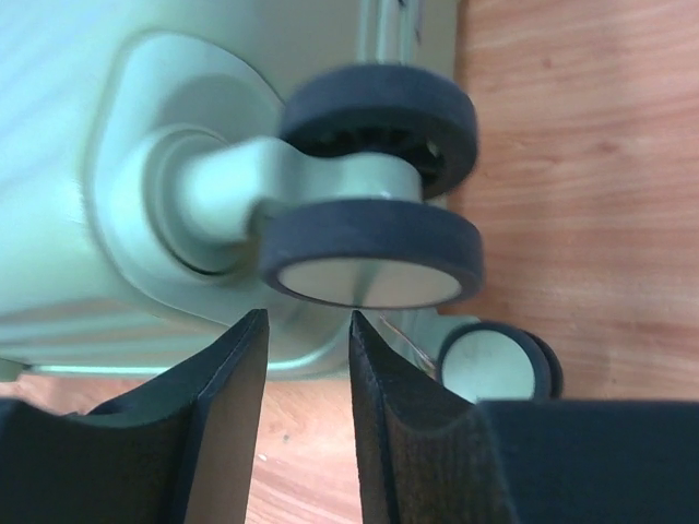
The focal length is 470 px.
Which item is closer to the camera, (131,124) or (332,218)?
(332,218)

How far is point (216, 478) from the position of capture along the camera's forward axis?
81mm

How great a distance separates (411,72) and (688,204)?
22.3 centimetres

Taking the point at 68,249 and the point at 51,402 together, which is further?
the point at 51,402

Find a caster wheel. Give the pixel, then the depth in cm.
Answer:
(367, 252), 9.4 cm

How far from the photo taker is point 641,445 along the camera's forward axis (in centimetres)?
3.3

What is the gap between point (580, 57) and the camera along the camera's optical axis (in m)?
0.322

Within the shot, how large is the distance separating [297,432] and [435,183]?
0.261 metres

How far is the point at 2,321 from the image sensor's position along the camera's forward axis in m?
0.185

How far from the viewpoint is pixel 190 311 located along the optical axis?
134 mm

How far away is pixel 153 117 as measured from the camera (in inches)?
4.89

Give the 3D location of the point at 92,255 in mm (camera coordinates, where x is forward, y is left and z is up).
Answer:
(121, 68, 2)

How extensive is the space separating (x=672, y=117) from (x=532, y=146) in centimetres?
7.6

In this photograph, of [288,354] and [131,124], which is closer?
[131,124]

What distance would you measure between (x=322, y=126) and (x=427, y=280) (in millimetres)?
45

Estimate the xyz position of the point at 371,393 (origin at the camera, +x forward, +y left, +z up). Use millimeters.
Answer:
(88, -4, -24)

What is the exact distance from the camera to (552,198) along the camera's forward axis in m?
0.299

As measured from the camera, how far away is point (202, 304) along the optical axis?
135 millimetres
